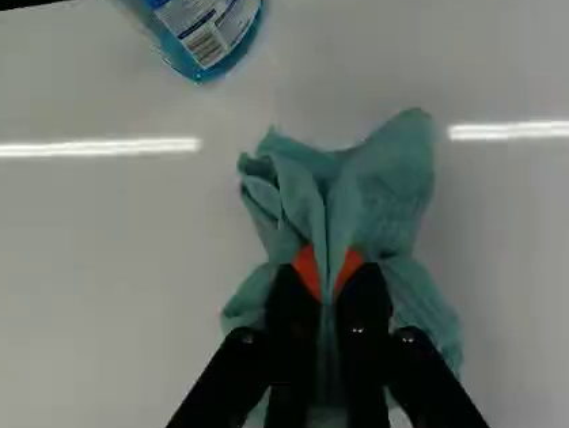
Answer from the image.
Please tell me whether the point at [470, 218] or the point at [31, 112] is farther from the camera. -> The point at [31, 112]
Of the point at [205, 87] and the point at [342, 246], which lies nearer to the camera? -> The point at [342, 246]
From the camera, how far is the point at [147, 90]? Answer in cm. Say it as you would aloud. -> Thirty-four centimetres
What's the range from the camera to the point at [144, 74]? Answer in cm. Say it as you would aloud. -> Thirty-four centimetres
